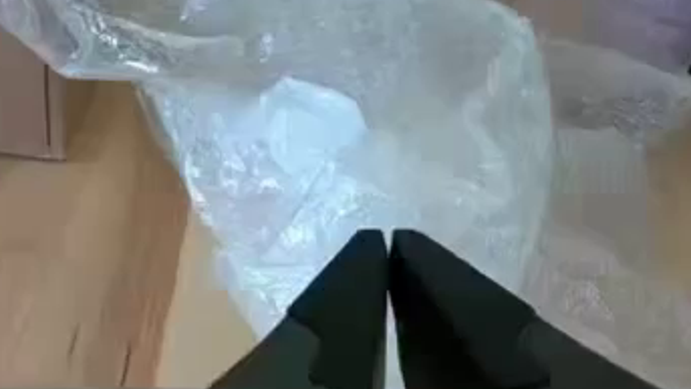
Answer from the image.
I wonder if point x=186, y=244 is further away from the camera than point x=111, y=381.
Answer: Yes
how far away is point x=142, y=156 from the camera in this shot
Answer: Approximately 29.3 centimetres
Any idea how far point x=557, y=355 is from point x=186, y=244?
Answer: Approximately 21.2 centimetres
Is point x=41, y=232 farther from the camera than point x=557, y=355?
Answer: Yes
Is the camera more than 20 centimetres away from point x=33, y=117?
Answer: Yes
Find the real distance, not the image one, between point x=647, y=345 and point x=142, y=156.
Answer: Approximately 23.3 centimetres
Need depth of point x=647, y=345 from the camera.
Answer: Approximately 28.0 centimetres
